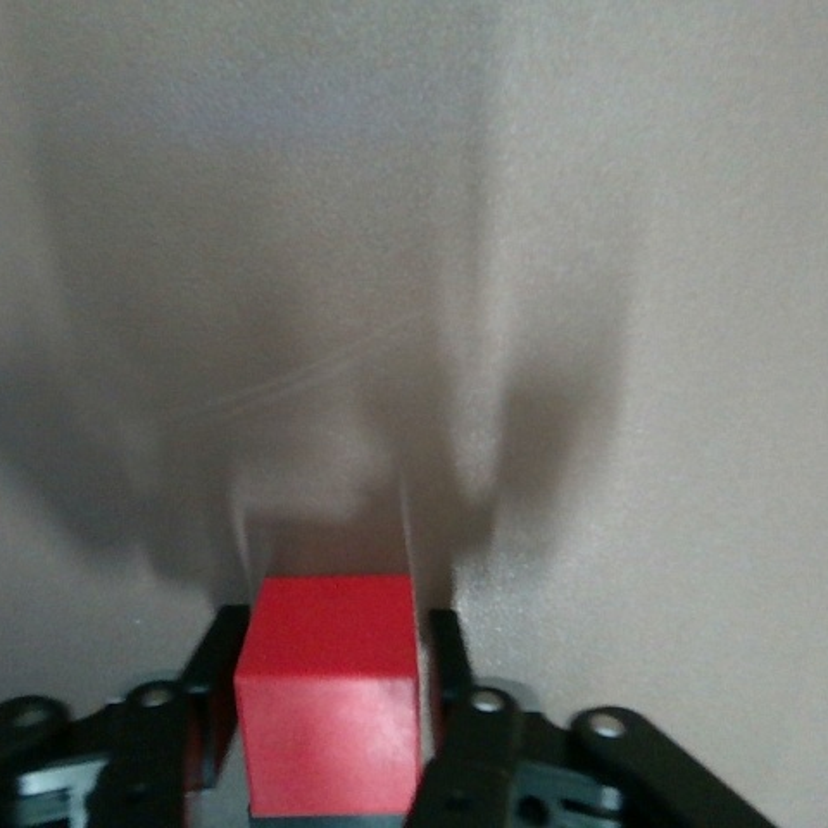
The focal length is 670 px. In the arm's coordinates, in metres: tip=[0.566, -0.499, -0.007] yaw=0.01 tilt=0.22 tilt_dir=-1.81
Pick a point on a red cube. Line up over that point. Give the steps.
Red cube: pixel (332, 706)
Going straight down, the gripper lands at: (337, 674)
Gap right in the picture ≈ 0.004 m
Gap up in the picture ≈ 0.023 m, ignoring height (the point only appears below the landing spot because of the viewpoint)
Picture right, in the arm's axes = (cos(yaw), sin(yaw)) = (cos(0.01), sin(0.01)) = (1.000, 0.010)
Picture up, in the arm's axes = (-sin(yaw), cos(yaw)) = (-0.010, 1.000)
Move = gap right * picture right + gap up * picture up = 0.004 * (1.000, 0.010) + 0.023 * (-0.010, 1.000) = (0.004, 0.023) m
Goal = tip + move = (0.566, -0.499) + (0.004, 0.023) = (0.570, -0.476) m
Length of the move = sqrt(0.004^2 + 0.023^2) = 0.023 m
Lined up to begin with (within 0.02 m)? 0.023 >= 0.02, so no
